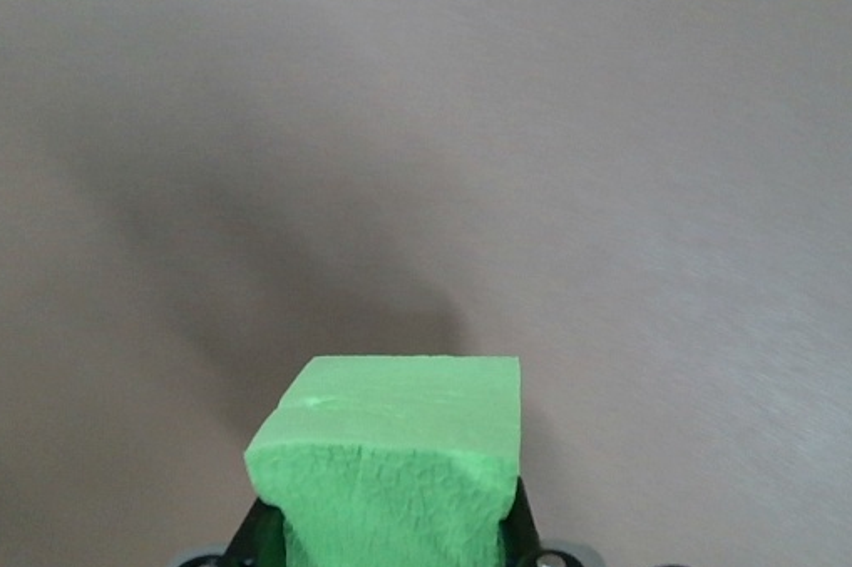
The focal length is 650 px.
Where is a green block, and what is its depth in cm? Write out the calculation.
Position in the image: (387, 454)
Edges: (285, 513), (506, 513)
Size in pixels = 506 − 285 = 221 px
True size ≈ 4.7 cm
Depth = focal length × true size ÷ size in pixels = 650 × 4.7 ÷ 221 = 13.8 cm
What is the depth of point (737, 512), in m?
0.221
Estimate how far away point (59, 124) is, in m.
0.242
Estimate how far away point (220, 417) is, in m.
0.242
